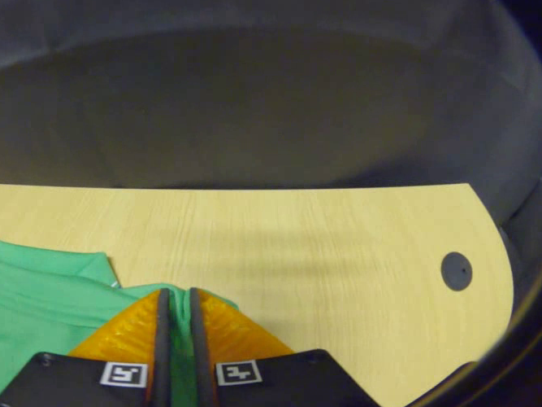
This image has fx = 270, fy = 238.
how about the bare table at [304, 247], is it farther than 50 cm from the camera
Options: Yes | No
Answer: No
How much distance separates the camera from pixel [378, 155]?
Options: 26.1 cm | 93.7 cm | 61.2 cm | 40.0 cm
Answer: 26.1 cm
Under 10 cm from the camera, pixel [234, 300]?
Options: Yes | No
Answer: No
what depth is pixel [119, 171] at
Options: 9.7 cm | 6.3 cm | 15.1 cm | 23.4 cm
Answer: 23.4 cm
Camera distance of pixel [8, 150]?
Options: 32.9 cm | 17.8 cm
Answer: 17.8 cm
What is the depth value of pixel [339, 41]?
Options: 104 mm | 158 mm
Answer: 158 mm
